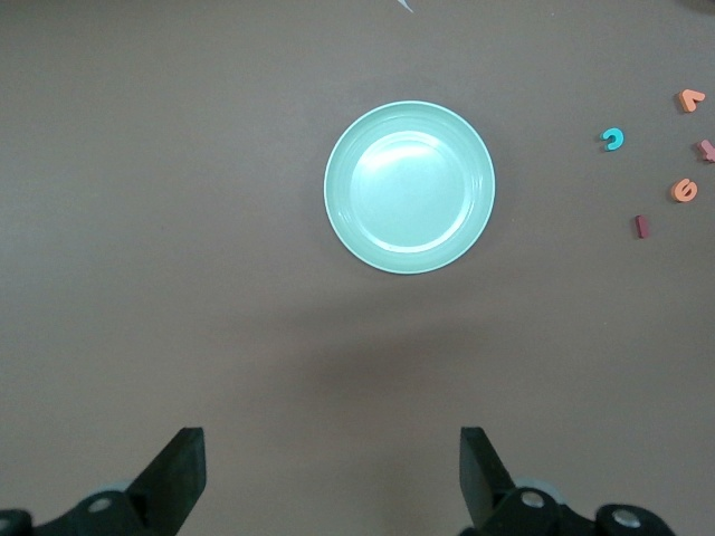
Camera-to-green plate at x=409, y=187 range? The green plate at x=409, y=187 is at a depth of 51.8 cm.
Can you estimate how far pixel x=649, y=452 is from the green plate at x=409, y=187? distance from the green plate at x=409, y=187 to pixel x=649, y=452 is roughly 47.6 cm
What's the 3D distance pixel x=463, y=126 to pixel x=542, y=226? In the real scene, pixel x=463, y=126 and pixel x=542, y=226 are separated by 15.7 cm, point to point.
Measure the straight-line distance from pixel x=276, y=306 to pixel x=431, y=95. Pixel x=431, y=95 lies at a distance from pixel x=276, y=306 of about 31.9 cm.
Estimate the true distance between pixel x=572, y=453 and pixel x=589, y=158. As the crow flies, pixel x=572, y=453 to pixel x=589, y=158 is 38.4 cm.
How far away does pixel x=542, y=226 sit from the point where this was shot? Pixel x=542, y=226 lies at roughly 52.8 cm from the camera.
